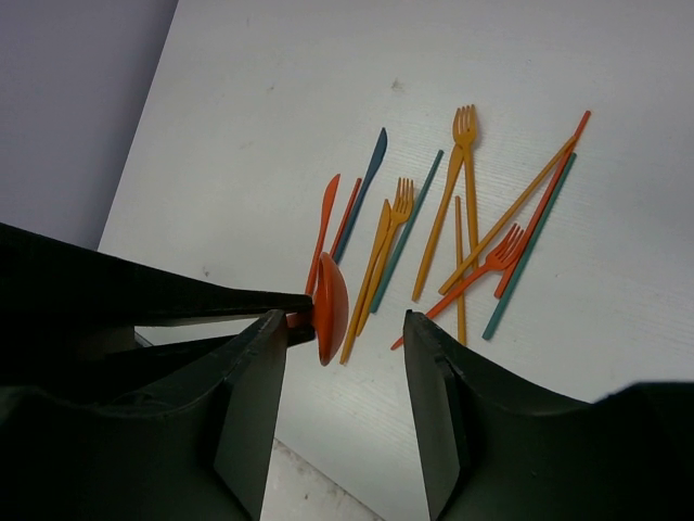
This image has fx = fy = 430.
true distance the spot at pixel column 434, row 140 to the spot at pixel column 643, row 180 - 0.195 m
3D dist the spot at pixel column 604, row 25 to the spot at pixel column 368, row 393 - 0.421 m
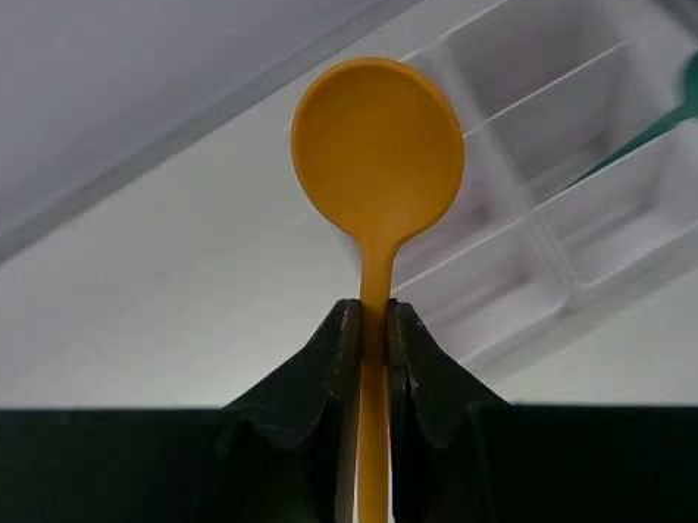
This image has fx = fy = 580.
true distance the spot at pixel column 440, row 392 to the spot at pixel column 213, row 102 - 0.465 m
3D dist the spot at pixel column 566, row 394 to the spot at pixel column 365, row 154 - 0.278 m
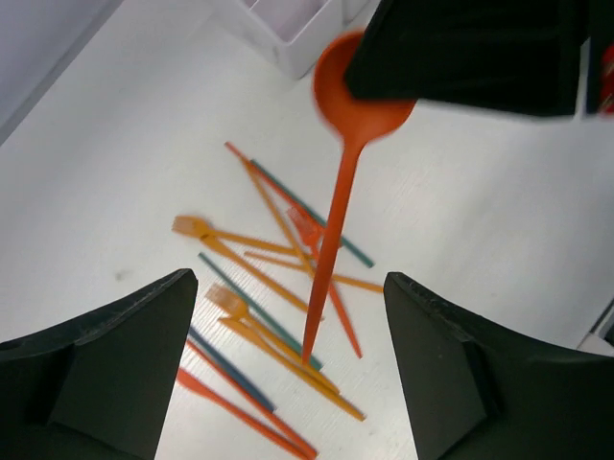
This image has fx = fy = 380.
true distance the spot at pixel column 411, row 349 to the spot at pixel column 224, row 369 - 0.340 m
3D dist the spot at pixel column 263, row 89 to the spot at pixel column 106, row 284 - 0.303 m
